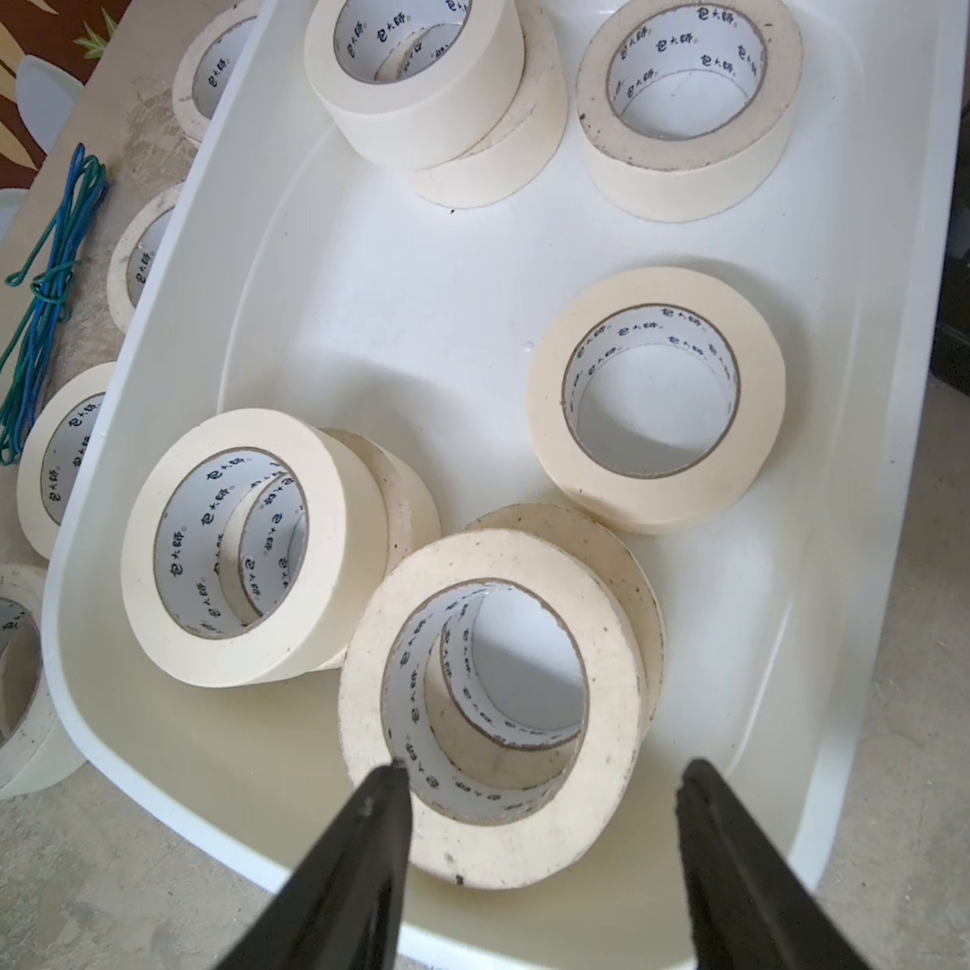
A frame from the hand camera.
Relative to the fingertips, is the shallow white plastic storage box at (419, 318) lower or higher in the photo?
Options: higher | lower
higher
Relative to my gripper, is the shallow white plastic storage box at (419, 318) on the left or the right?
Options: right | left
left
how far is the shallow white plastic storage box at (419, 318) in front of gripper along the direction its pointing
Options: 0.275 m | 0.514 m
0.275 m
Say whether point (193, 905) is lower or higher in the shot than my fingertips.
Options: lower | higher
lower
